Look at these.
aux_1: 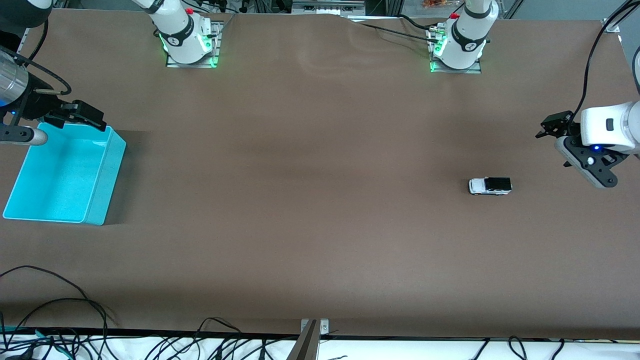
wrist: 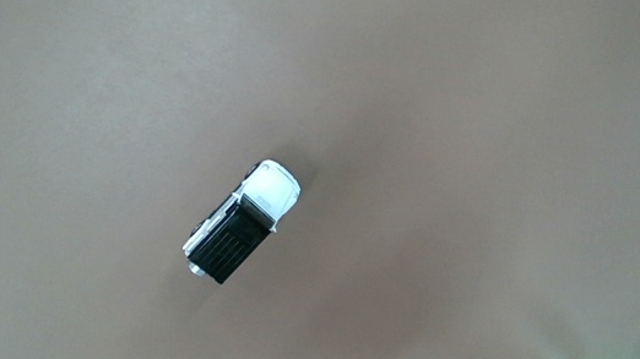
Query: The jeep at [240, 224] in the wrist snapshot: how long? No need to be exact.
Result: around 13 centimetres
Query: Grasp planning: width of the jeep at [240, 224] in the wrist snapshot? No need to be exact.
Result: around 6 centimetres
